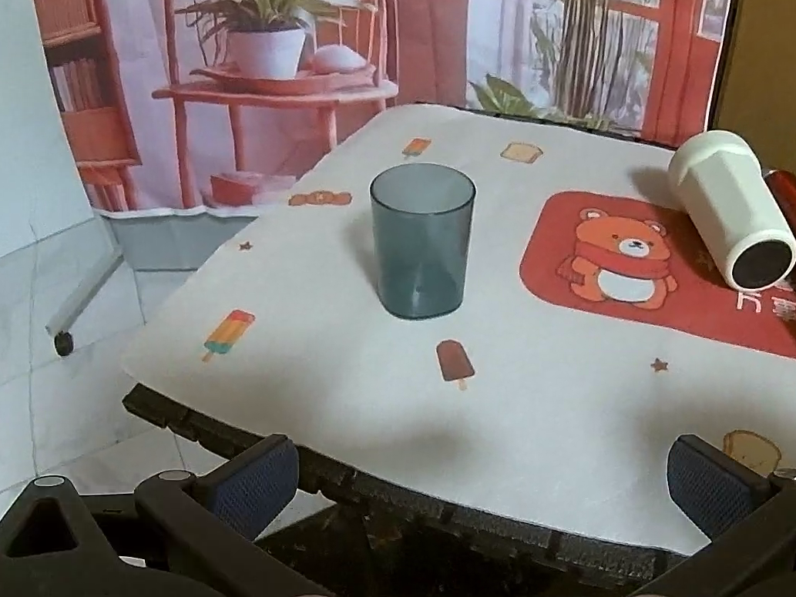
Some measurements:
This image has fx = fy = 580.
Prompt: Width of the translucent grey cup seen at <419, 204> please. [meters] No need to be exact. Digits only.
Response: 0.06

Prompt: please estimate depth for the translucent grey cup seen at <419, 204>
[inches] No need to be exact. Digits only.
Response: 15

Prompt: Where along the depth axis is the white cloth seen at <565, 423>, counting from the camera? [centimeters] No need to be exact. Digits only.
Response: 34

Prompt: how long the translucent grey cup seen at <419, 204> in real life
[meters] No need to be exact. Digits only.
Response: 0.11

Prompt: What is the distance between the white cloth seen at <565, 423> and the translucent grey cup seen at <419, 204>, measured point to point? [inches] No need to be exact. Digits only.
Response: 7

